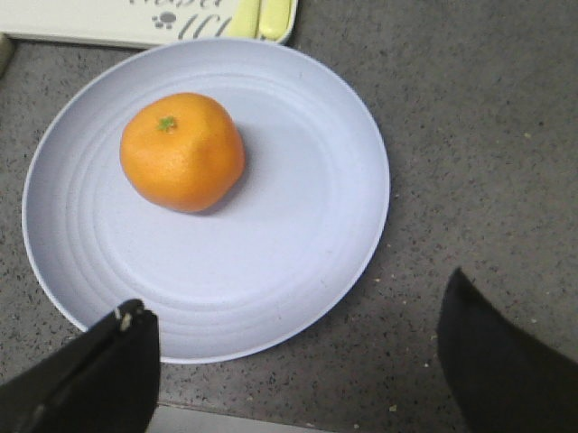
Question: distance from camera to the spot at pixel (236, 401)? Report lengths in cm.
Answer: Roughly 25.3 centimetres from the viewpoint.

Question: Work out whether the spot at pixel (540, 145) or the spot at pixel (525, 370) is the more distant one.
Answer: The spot at pixel (540, 145), it's more distant.

Question: Estimate the distance from the camera to the spot at pixel (247, 262). Report lengths in cm.
Answer: Its depth is about 28.2 centimetres.

Question: I need to know: is the spot at pixel (36, 178) over 10 centimetres from the camera? Reply YES or NO.
Answer: YES

Question: Along the viewing direction, how far away is the spot at pixel (561, 84)? Report lengths in cm.
Answer: Somewhere near 33.2 centimetres.

Question: Would you say the spot at pixel (252, 400) sits under 50 centimetres away from the camera? Reply YES or NO.
Answer: YES

Question: Now find how far the spot at pixel (236, 401) is from the spot at pixel (540, 145). Report lengths in cm.
Answer: I'd say 26.2 centimetres.

